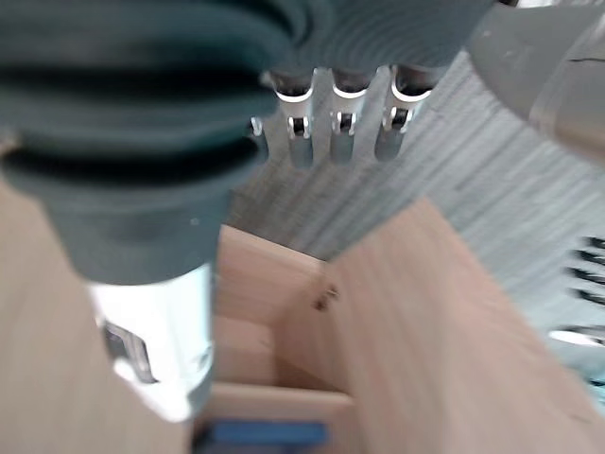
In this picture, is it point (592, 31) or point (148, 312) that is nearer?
point (148, 312)

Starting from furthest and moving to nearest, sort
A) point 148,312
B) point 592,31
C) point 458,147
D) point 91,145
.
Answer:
1. point 458,147
2. point 592,31
3. point 148,312
4. point 91,145

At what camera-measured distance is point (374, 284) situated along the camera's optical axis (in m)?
0.71

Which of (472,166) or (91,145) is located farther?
(472,166)

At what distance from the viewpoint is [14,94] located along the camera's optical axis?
0.152 ft

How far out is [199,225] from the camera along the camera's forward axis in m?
0.08

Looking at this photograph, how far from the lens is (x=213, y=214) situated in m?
0.08

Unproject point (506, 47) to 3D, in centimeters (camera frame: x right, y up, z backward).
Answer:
(16.7, 14.8, -22.7)

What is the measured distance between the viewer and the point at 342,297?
2.555 feet

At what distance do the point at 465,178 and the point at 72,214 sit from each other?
3.031ft

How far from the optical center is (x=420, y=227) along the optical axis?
0.70m

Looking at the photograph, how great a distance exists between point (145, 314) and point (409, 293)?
0.62m

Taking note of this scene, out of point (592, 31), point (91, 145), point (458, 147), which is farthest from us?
point (458, 147)

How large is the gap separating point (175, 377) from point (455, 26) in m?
0.14

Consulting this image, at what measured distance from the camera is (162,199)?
0.204 ft

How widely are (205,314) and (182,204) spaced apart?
0.06 meters

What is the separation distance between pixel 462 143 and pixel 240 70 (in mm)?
844

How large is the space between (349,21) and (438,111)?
0.75 meters

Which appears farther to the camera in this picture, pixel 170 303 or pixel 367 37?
pixel 170 303

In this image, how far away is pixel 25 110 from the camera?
48 millimetres

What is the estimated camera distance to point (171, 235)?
0.07 metres

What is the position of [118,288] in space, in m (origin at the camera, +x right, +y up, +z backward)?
(-0.048, -0.013, -0.085)

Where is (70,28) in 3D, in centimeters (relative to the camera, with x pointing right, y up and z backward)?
(-3.2, 3.1, -4.3)
